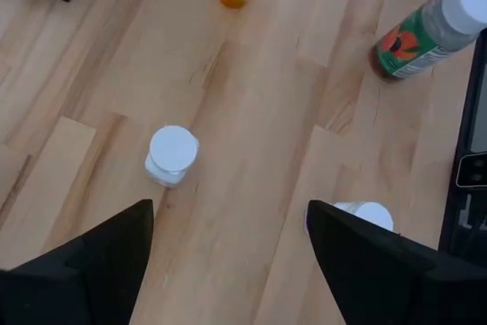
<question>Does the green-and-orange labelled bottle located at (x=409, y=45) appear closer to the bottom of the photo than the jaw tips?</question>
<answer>No.</answer>
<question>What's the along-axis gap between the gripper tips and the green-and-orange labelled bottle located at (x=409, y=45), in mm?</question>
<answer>257 mm.</answer>
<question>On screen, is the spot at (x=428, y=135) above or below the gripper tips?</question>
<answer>Above.</answer>
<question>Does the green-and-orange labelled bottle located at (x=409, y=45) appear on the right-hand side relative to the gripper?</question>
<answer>Yes.</answer>
